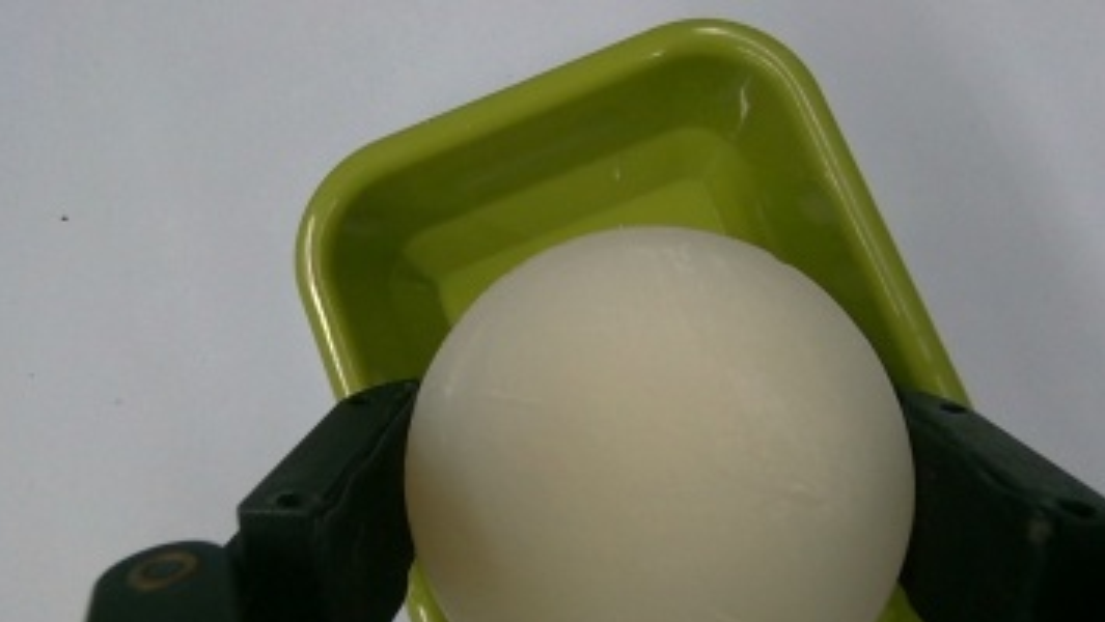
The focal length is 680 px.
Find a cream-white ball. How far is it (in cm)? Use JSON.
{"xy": [658, 464], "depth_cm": 7.3}
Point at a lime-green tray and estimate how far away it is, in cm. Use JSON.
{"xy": [673, 132], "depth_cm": 12.8}
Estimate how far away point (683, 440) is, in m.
0.073
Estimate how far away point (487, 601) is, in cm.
7.6
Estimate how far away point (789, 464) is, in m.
0.073
